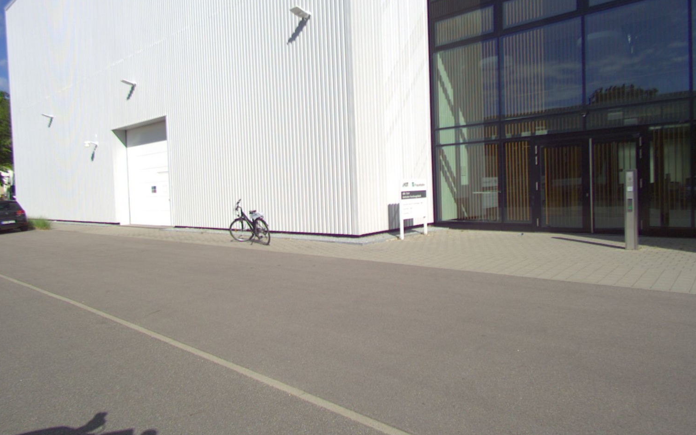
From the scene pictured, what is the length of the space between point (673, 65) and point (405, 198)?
6.57 meters

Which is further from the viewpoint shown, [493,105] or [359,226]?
[493,105]

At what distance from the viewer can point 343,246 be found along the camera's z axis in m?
10.9

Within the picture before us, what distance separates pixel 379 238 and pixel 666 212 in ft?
21.2

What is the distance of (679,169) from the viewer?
10.9 m

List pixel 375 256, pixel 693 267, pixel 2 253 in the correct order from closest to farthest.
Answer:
pixel 693 267, pixel 375 256, pixel 2 253

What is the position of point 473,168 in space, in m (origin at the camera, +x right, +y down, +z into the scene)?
(4.48, -1.73, 16.98)

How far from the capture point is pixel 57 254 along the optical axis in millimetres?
12149

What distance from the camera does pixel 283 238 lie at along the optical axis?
1272 centimetres

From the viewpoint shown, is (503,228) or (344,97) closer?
(344,97)

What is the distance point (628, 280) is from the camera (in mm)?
6481

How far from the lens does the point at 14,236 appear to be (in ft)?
60.7

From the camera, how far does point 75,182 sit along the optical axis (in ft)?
78.0

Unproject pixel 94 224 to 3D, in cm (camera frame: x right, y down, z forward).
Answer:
(-1254, 37, 2207)

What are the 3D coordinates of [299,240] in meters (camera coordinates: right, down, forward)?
(-1.28, 0.60, 12.14)

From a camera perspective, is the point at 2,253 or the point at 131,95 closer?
the point at 2,253

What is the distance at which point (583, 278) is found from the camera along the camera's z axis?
6.77 metres

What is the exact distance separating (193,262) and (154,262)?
0.98 meters

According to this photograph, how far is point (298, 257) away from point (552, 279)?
484 centimetres

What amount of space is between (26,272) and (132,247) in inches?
135

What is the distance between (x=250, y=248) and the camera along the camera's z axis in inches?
439

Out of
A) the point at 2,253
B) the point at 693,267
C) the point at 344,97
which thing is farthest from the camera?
the point at 2,253

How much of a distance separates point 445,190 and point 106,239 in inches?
452
